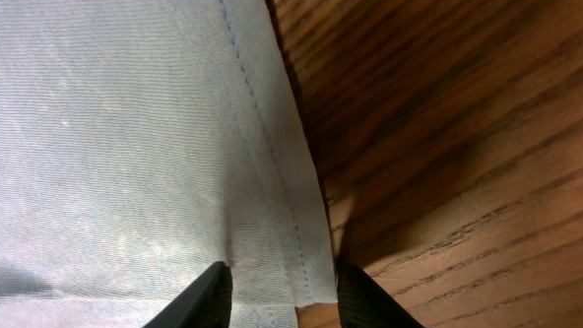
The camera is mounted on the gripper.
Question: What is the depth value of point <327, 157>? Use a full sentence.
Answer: Point <327, 157> appears at a camera distance of 8.5 cm.

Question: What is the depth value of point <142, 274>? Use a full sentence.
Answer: Point <142, 274> appears at a camera distance of 11.8 cm.

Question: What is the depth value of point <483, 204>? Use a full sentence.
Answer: Point <483, 204> appears at a camera distance of 8.3 cm.

